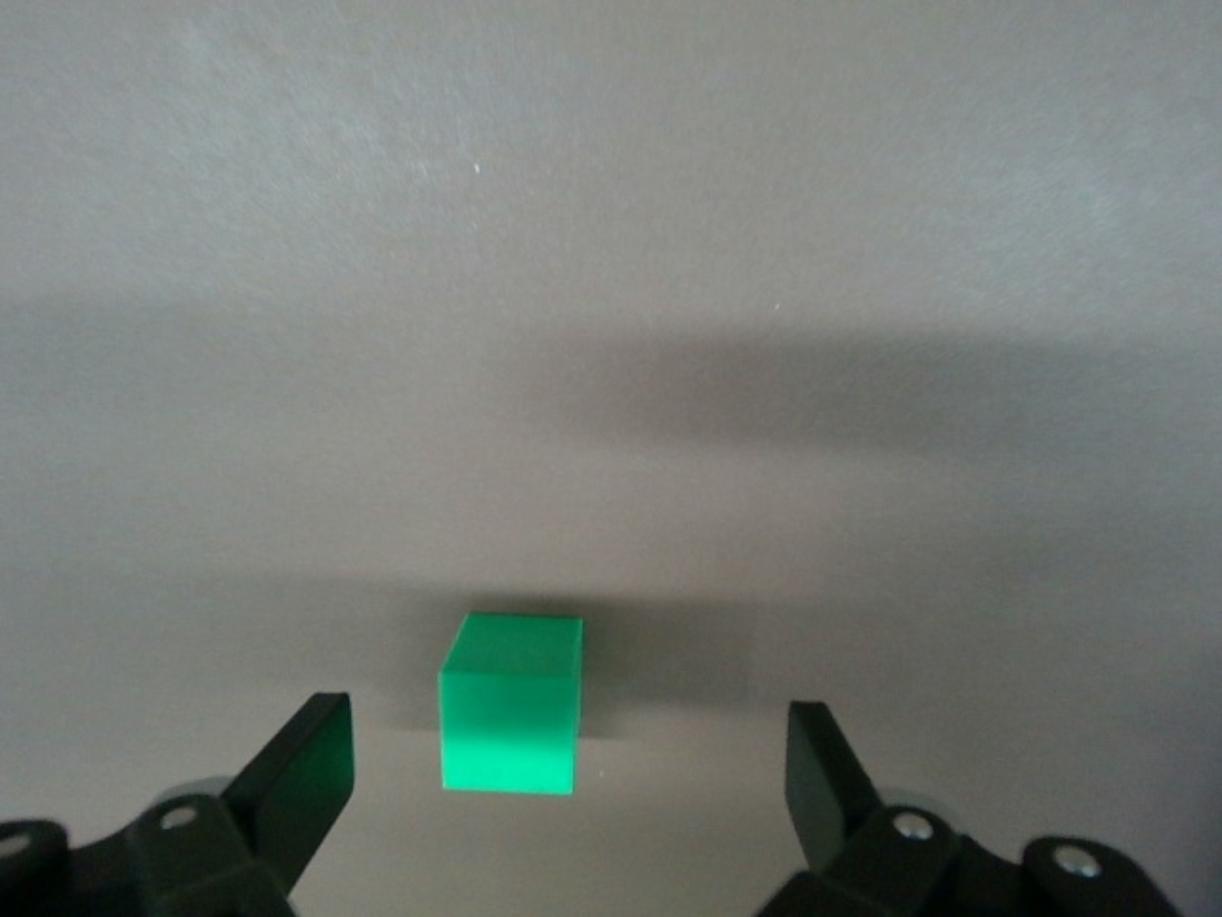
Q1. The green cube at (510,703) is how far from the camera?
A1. 0.185 m

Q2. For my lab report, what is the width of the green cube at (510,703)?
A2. 0.035 m

